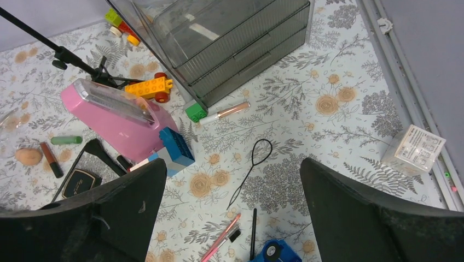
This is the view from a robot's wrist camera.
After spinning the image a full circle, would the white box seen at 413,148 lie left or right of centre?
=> Right.
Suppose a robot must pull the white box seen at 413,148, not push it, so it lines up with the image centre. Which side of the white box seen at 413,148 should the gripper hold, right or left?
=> Left.
